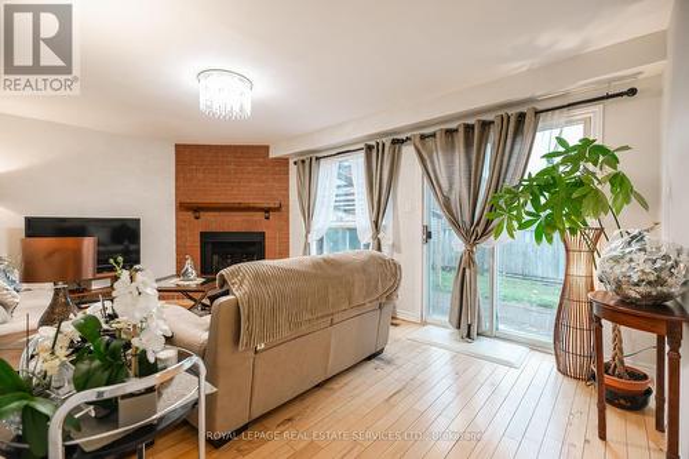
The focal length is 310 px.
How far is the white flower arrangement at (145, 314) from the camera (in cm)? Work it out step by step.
Opposite edges: (124, 269), (153, 361)
Actual size ≈ 28.2 cm
Apparent size = √((153 - 124)² + (361 - 269)²) = 96 px
Distance from the camera = focal length × actual size / apparent size = 310 × 28.2 / 96 = 91.1 cm
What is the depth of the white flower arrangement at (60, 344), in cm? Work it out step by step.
Opposite edges: (71, 320), (46, 375)
Actual size ≈ 18.0 cm
Apparent size = √((71 - 46)² + (375 - 320)²) = 60 px
Distance from the camera = focal length × actual size / apparent size = 310 × 18.0 / 60 = 93.0 cm
